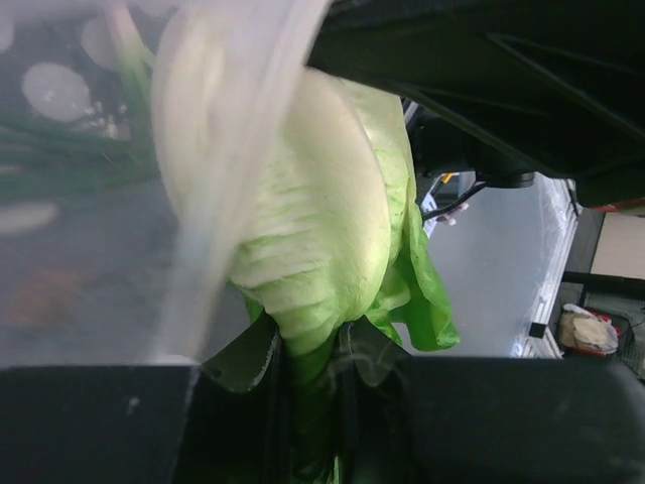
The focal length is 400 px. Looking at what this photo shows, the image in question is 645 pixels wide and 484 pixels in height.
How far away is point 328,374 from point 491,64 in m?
0.079

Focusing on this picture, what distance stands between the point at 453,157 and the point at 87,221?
333 mm

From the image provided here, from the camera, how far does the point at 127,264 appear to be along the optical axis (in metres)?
0.259

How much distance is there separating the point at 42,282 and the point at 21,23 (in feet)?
0.467

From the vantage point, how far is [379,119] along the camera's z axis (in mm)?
112

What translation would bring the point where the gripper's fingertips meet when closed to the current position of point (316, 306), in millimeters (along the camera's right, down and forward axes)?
(2, -3, -55)

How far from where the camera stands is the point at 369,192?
0.330 ft

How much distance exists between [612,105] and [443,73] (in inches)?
1.45

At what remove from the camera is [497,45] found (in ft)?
0.249

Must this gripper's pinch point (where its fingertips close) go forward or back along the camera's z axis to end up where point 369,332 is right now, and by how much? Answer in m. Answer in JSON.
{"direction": "back", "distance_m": 0.055}

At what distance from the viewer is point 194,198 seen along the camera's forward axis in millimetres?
105

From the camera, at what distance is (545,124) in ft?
0.337

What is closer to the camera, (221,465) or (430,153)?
(221,465)

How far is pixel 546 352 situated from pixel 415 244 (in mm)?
823

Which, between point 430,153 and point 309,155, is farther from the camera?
point 430,153

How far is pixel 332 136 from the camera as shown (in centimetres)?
9.6

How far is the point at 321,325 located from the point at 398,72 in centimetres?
6.1

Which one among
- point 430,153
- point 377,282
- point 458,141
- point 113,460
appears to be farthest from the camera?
point 430,153

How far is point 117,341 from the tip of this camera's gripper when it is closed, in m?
0.168

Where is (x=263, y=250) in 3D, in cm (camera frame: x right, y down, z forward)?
(-1.5, 0.2, 9.6)

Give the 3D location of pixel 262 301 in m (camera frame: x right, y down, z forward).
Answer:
(-0.015, 0.015, 0.100)

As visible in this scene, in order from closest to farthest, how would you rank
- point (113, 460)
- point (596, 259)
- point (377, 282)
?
point (113, 460), point (377, 282), point (596, 259)

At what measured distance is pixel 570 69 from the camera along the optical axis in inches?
3.21

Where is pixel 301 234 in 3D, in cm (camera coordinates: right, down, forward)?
(-0.5, -0.2, 9.7)

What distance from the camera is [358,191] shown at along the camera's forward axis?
99mm

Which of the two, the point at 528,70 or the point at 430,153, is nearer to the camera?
the point at 528,70

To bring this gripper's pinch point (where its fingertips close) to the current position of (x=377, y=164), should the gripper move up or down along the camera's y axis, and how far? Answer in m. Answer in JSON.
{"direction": "up", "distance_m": 0.039}
